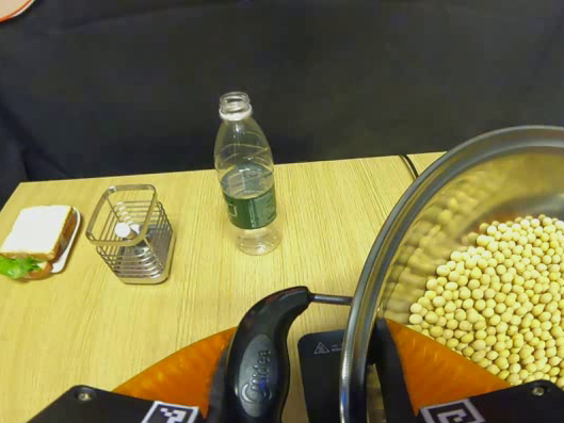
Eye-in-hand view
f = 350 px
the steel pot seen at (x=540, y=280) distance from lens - 6.6 in
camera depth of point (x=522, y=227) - 7.6 in
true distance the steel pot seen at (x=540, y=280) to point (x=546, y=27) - 24.0 in
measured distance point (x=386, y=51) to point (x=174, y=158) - 19.5 in
